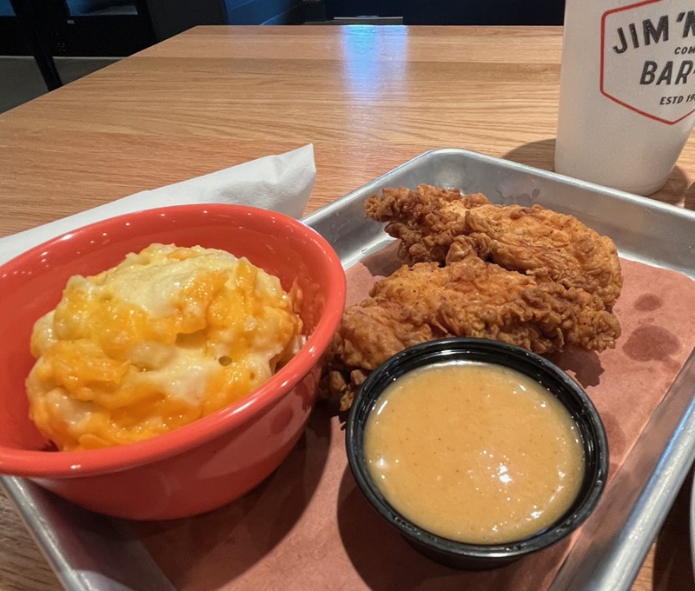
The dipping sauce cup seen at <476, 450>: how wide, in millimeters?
Roughly 74 millimeters.
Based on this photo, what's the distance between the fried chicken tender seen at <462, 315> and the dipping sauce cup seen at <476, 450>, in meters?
roughly 0.056 meters
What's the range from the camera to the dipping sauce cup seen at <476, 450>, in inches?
Roughly 9.7 inches.
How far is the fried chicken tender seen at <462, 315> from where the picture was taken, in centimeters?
It's 28.9 centimeters away.
